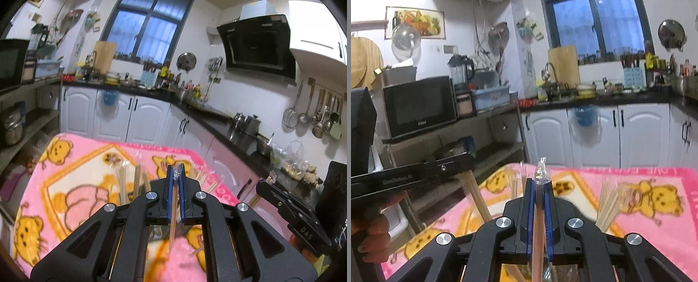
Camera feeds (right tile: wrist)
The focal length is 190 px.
From the microwave at pixel (420, 106) to the dark green utensil basket at pixel (565, 276) it is 96.5 cm.
The distance from the camera to the microwave at pixel (420, 106) is 88.3 cm.
The direct distance between the spot at (600, 23) and the spot at (646, 175) works out to 186.2 cm.
The 3D distance between the spot at (609, 57) and the spot at (639, 226) comes to 184.3 cm.
From where the picture was taken, the dark green utensil basket at pixel (565, 276) is about 24.7 cm away.
The z-distance from the camera to the spot at (639, 226) is 35.7 cm.
The z-distance from the camera to the spot at (646, 175) is 55.0 cm.
The distance between the lens and the spot at (528, 68) is 201.2 cm.
